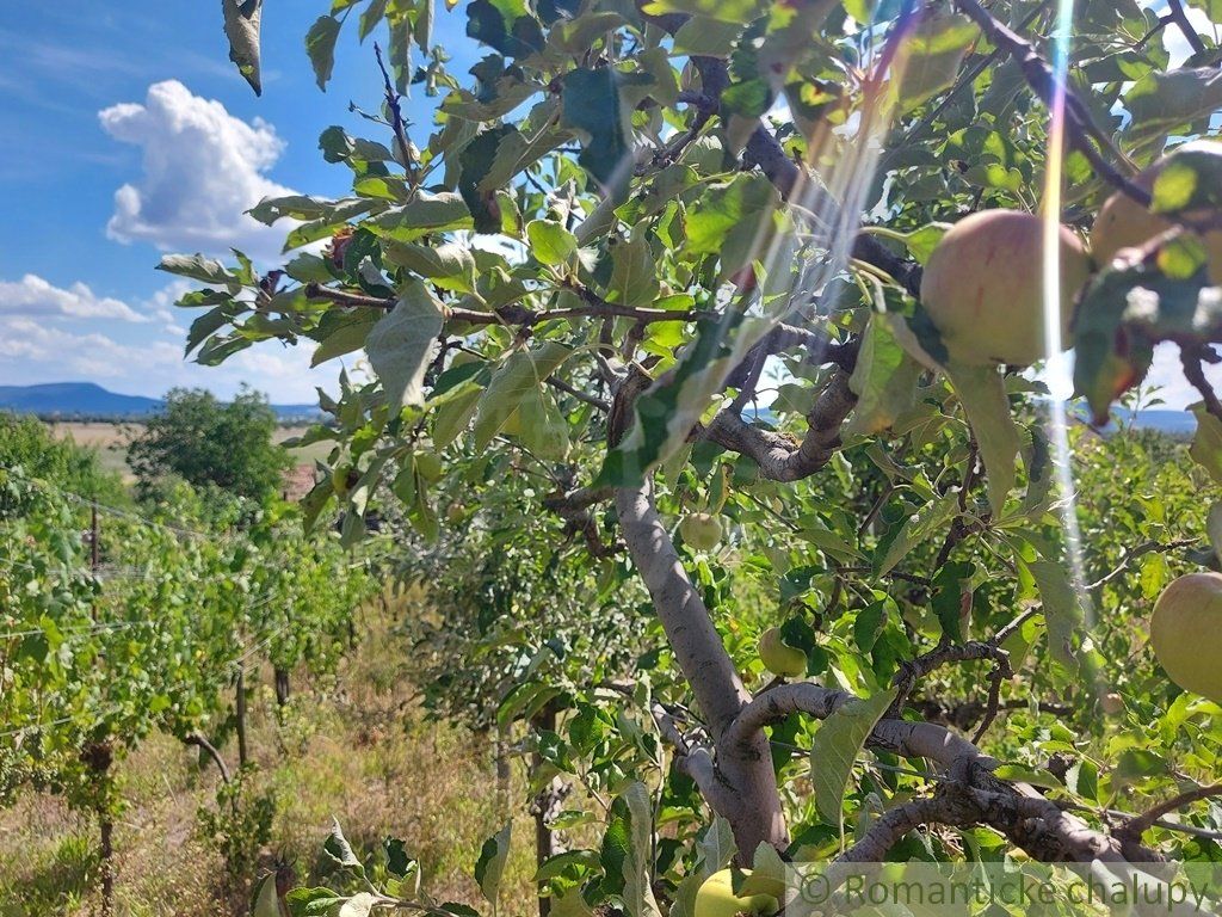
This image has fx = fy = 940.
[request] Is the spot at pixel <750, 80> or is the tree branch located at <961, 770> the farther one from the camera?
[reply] the tree branch located at <961, 770>
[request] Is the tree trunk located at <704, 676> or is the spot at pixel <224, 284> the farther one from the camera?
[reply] the tree trunk located at <704, 676>
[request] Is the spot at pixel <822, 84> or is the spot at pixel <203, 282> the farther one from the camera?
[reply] the spot at pixel <203, 282>
